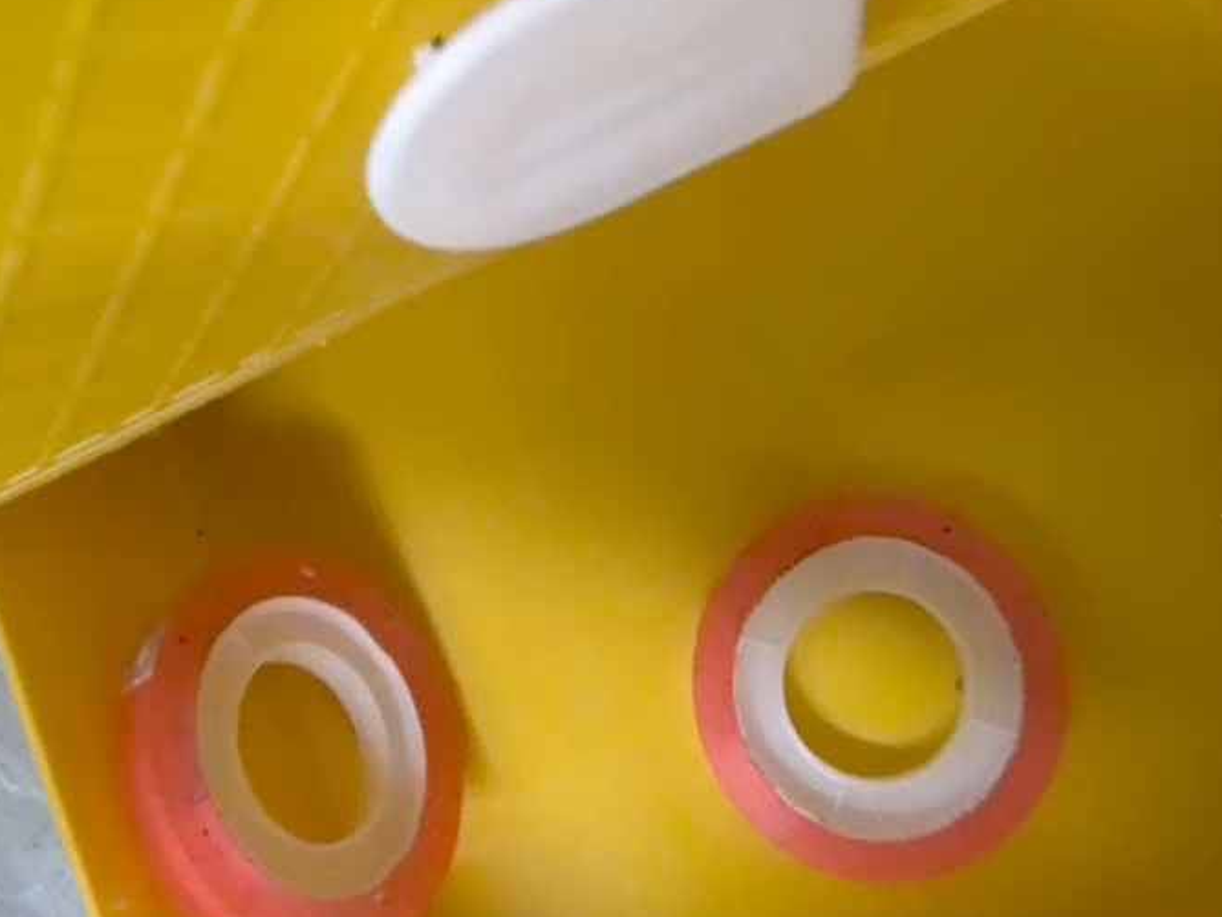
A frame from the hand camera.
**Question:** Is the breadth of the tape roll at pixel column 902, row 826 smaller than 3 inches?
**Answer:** Yes.

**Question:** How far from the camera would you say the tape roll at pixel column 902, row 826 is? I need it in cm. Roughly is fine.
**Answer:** 18 centimeters.

